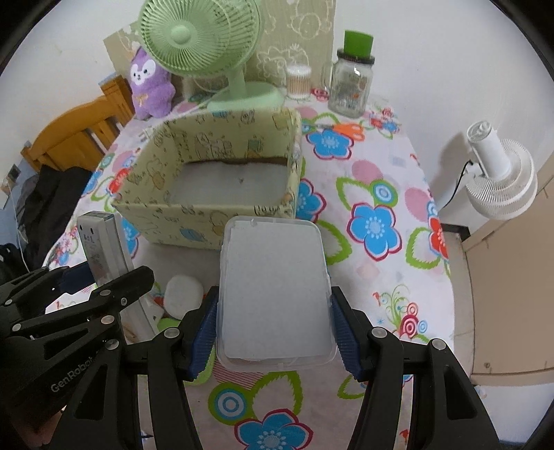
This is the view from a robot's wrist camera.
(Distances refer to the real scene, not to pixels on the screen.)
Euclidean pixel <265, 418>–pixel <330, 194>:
12.0 inches
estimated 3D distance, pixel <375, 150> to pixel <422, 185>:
4.2 inches
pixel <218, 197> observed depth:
11.5 inches
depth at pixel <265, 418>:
6.9 inches
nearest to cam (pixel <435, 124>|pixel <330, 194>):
pixel <330, 194>
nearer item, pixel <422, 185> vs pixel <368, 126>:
pixel <422, 185>
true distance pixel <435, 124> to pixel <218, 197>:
26.7 inches
